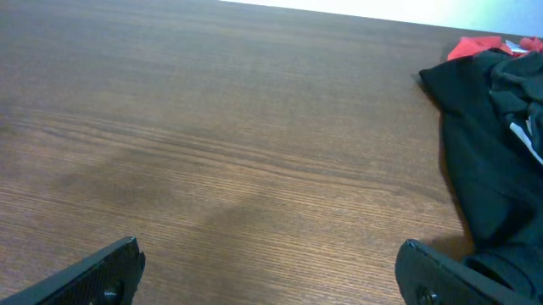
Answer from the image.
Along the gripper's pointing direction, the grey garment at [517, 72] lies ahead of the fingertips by 11 inches.
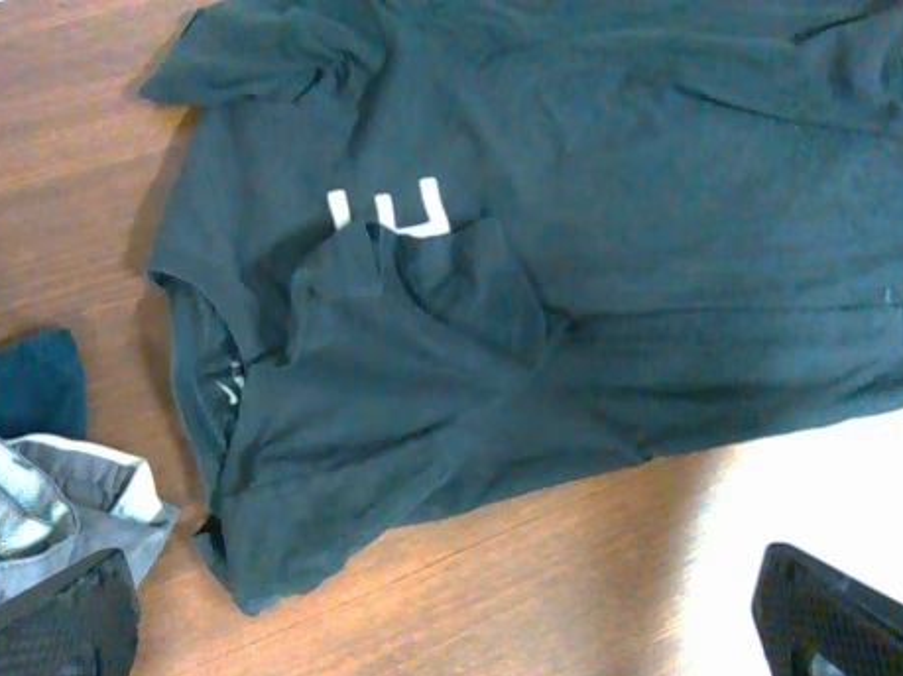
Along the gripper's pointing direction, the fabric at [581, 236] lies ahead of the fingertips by 15 inches.
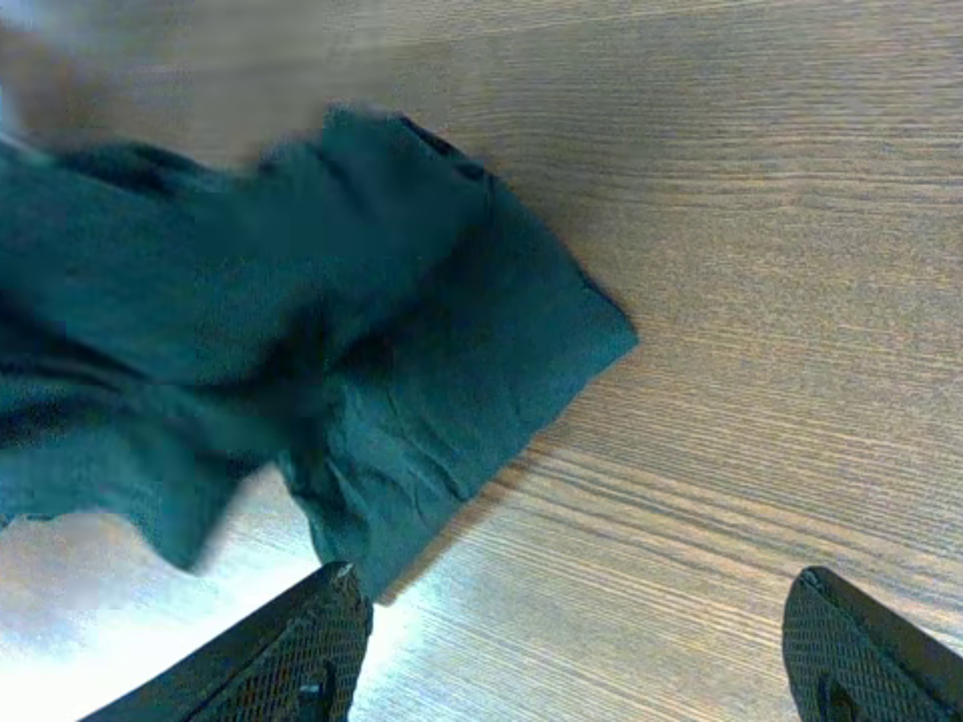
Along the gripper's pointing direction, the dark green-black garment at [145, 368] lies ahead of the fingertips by 6 inches.
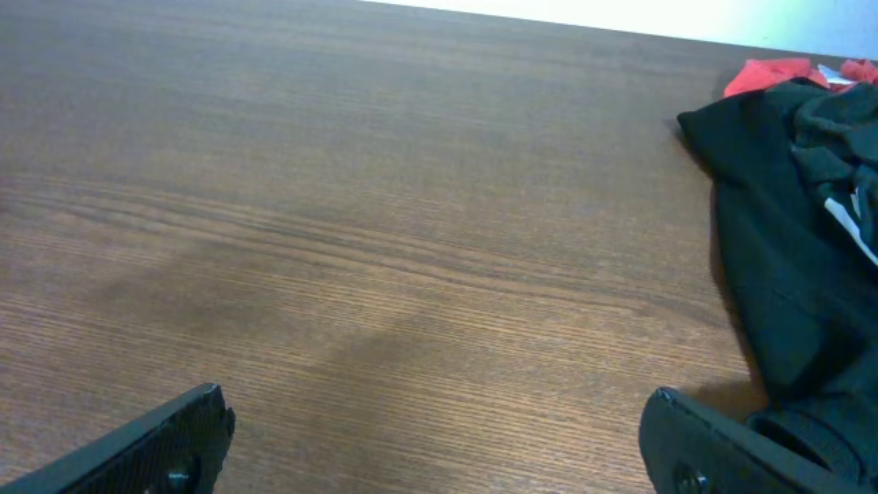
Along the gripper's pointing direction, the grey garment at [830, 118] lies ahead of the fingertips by 11 inches.
